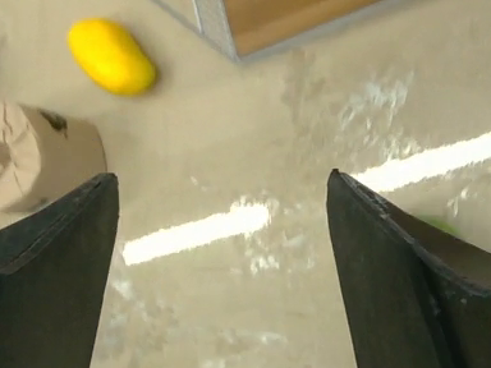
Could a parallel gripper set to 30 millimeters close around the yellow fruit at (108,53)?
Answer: No.
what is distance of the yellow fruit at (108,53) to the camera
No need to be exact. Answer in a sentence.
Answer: In camera coordinates, the yellow fruit at (108,53) has a depth of 537 millimeters.
